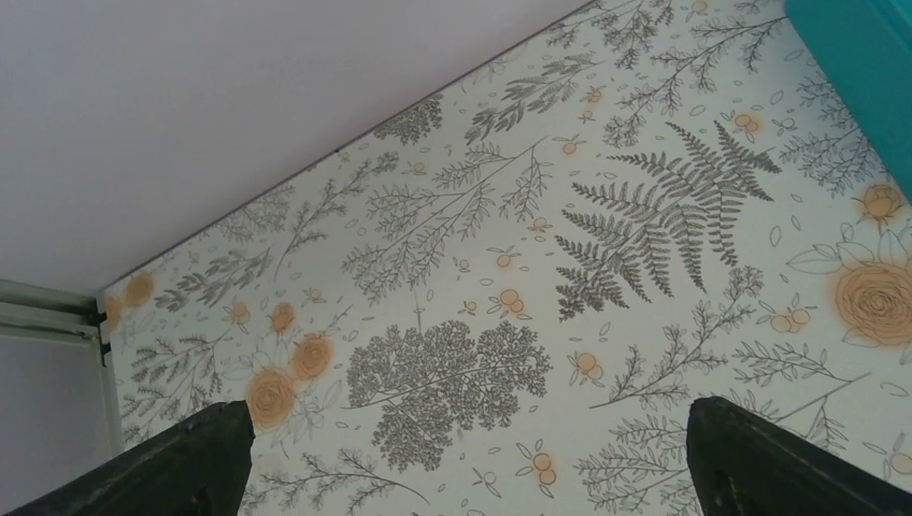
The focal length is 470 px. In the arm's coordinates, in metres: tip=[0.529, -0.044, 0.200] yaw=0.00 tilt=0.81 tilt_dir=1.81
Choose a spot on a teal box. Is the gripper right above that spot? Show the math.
Teal box: pixel (856, 31)
Going straight down, the gripper lands at: (549, 422)
Error right in the image: about 0.181 m
Error up in the image: about 0.196 m
Image right, in the arm's axes = (cos(yaw), sin(yaw)) = (cos(0.00), sin(0.00)) = (1.000, 0.000)
Image up, in the arm's axes = (-sin(yaw), cos(yaw)) = (0.000, 1.000)
Move = error right * image right + error up * image up = 0.181 * (1.000, 0.000) + 0.196 * (0.000, 1.000) = (0.181, 0.196) m
New position = tip + move = (0.529, -0.044) + (0.181, 0.196) = (0.710, 0.152) m
Distance to move = sqrt(0.181^2 + 0.196^2) = 0.267 m
Lined up (within 0.02 m)? 0.267 >= 0.02, so no
